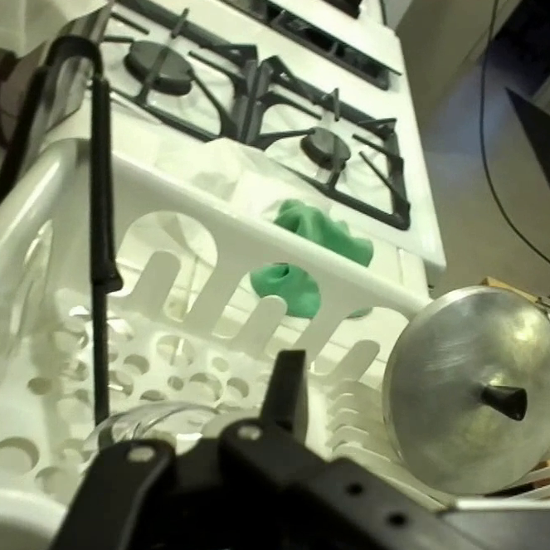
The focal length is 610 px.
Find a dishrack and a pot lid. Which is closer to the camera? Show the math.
Dishrack: pixel (231, 234), depth ≈ 39.9 cm
Pot lid: pixel (452, 377), depth ≈ 45.4 cm
Compare the depths: 39.9 < 45.4
Closer: dishrack
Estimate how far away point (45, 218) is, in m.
0.325
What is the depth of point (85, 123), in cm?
56.7
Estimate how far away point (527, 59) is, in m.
4.662
